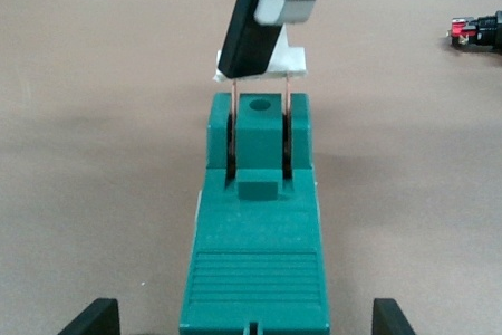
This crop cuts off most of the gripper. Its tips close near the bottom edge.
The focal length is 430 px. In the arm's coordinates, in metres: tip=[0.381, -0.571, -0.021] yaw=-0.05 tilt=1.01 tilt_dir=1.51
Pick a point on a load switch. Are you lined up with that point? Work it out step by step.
Load switch: at (253, 256)
Spot straight below the gripper: (244, 323)
Offset right in the image ≈ 0.005 m
Offset up in the image ≈ -0.002 m
Image right, in the arm's axes = (cos(yaw), sin(yaw)) = (cos(-0.05), sin(-0.05)) = (0.999, -0.050)
Image up, in the arm's axes = (-sin(yaw), cos(yaw)) = (0.050, 0.999)
Move = offset right · image right + offset up · image up = 0.005 · (0.999, -0.050) + (-0.002) · (0.050, 0.999) = (0.005, -0.002) m
Goal = tip + move = (0.381, -0.571) + (0.005, -0.002) = (0.386, -0.573) m
Length of the move = √(0.005² + (-0.002)²) = 0.005 m
Lined up (within 0.02 m)? 0.005 < 0.02, so yes
